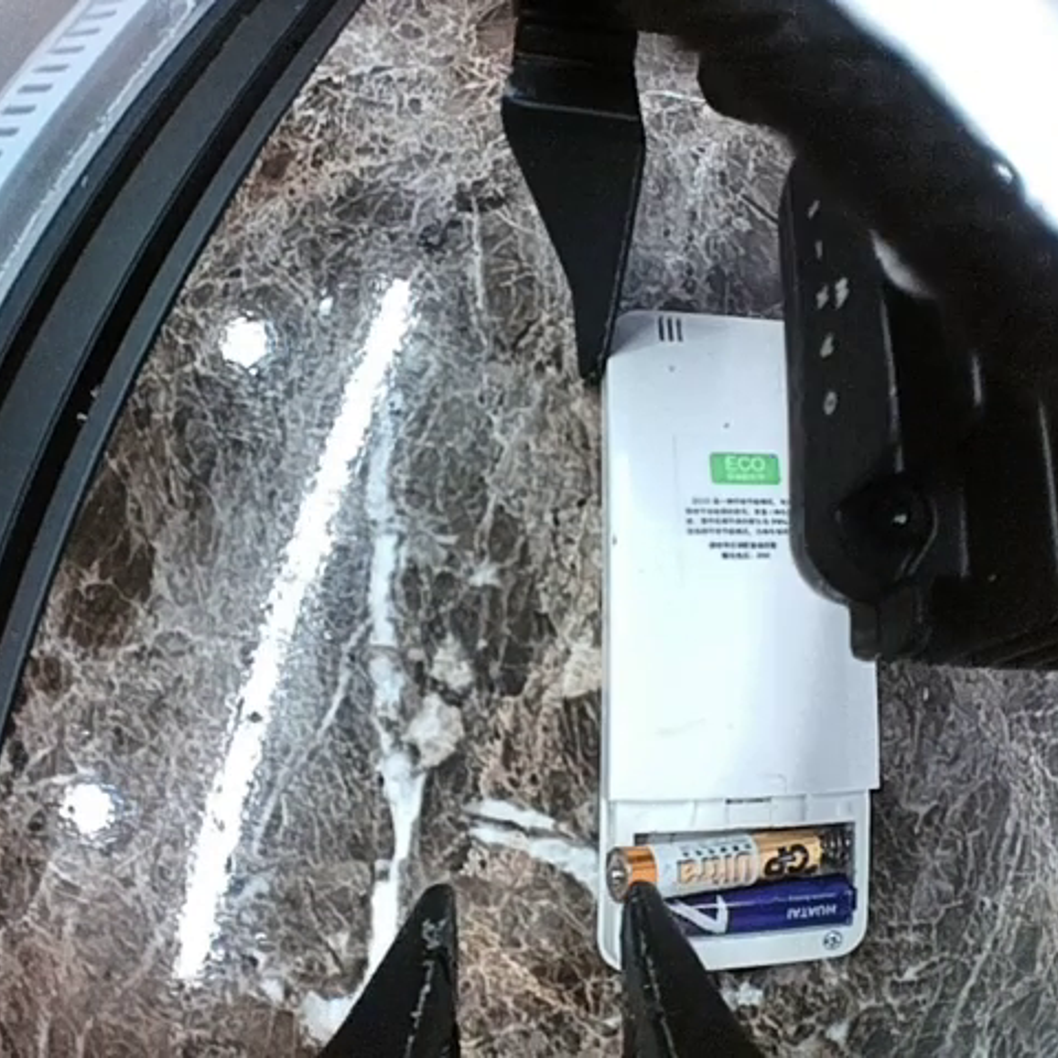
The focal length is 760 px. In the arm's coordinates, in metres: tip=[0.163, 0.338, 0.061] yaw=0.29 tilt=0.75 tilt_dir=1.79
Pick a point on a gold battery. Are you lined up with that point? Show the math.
Gold battery: pixel (730, 860)
Where the gripper would land if lowered straight down: (525, 865)
Gap right in the picture ≈ 0.037 m
Gap up in the picture ≈ 0.001 m
Picture right, in the arm's axes = (cos(yaw), sin(yaw)) = (cos(0.29), sin(0.29)) = (0.958, 0.286)
Picture up, in the arm's axes = (-sin(yaw), cos(yaw)) = (-0.286, 0.958)
Move = gap right · picture right + gap up · picture up = 0.037 · (0.958, 0.286) + 0.001 · (-0.286, 0.958) = (0.035, 0.012) m
New position = tip + move = (0.163, 0.338) + (0.035, 0.012) = (0.198, 0.350) m
Length of the move = √(0.035² + 0.012²) = 0.037 m
Lined up (within 0.02 m)? 0.037 ≥ 0.02, so no
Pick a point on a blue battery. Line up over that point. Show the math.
Blue battery: pixel (761, 898)
Where the gripper would land if lowered straight down: (525, 865)
Gap right in the picture ≈ 0.044 m
Gap up in the picture ≈ -0.007 m
Picture right, in the arm's axes = (cos(yaw), sin(yaw)) = (cos(0.29), sin(0.29)) = (0.958, 0.286)
Picture up, in the arm's axes = (-sin(yaw), cos(yaw)) = (-0.286, 0.958)
Move = gap right · picture right + gap up · picture up = 0.044 · (0.958, 0.286) + (-0.007) · (-0.286, 0.958) = (0.044, 0.006) m
New position = tip + move = (0.163, 0.338) + (0.044, 0.006) = (0.207, 0.344) m
Length of the move = √(0.044² + 0.006²) = 0.044 m
Lined up to begin with (within 0.02 m)? 0.044 ≥ 0.02, so no
